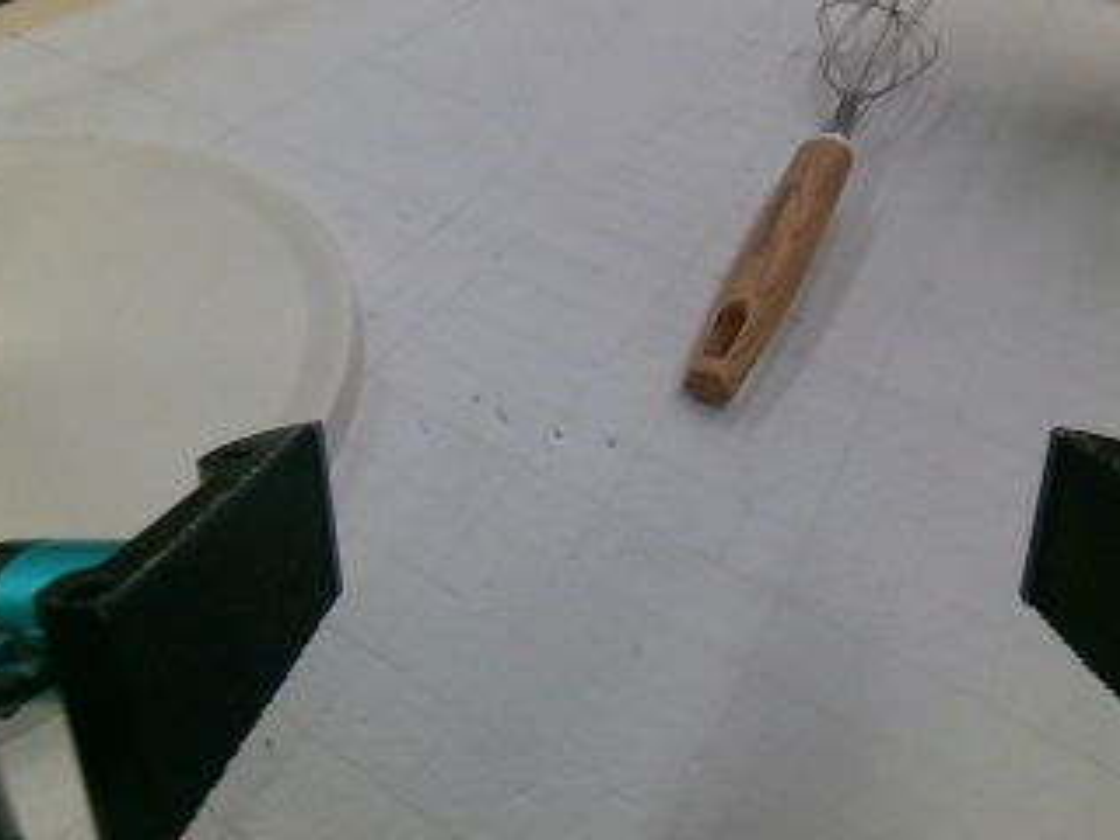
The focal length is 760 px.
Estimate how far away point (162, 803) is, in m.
0.062
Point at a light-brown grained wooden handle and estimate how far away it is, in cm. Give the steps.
Position in the image: (778, 250)
Edge pixels: (741, 255), (798, 281)
Size in pixels = sqrt((798 - 741)^2 + (281 - 255)^2) = 63 px
Physical size ≈ 1.9 cm
Depth = focal length * physical size / size in pixels = 760 * 1.9 / 63 = 22.9 cm
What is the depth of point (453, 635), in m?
0.166
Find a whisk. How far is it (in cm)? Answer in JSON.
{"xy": [880, 47], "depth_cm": 39.5}
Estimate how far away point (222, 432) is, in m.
0.184
